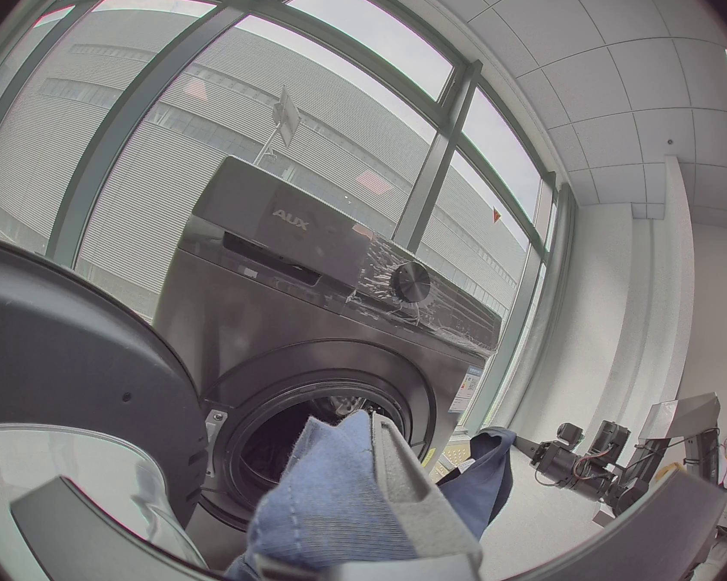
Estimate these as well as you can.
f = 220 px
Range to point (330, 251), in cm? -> 26.8 cm from the camera.
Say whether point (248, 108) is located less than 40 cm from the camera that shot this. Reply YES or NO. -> NO
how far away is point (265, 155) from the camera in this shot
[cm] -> That's 87.1 cm.
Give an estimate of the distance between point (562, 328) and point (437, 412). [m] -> Estimated: 2.378 m.
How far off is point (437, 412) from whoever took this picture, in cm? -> Approximately 40.0 cm.
